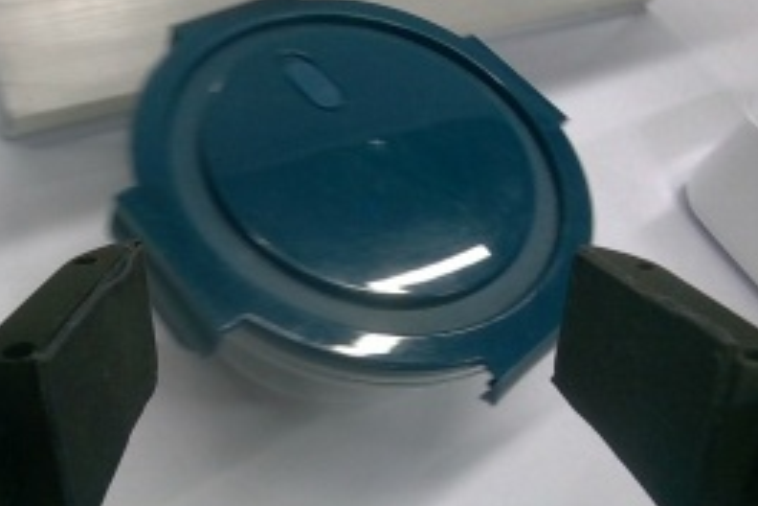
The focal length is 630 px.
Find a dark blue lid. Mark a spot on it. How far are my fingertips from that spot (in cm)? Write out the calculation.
Where the fingertips would meet: pixel (343, 272), depth ≈ 10.8 cm
Dark blue lid: pixel (354, 205), depth ≈ 18.0 cm
Ahead = object depth - fingertip depth = 18.0 - 10.8 = 7.2 cm
Right of the fingertips ≈ 0.6 cm
Down from the fingertips ≈ -2.2 cm
Straight-line distance = sqrt(ahead^2 + right^2 + down^2) = sqrt(7.2^2 + 0.6^2 + (-2.2)^2) = 7.6 cm
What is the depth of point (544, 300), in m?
0.180
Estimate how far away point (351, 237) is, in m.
0.175
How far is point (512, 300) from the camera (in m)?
0.179
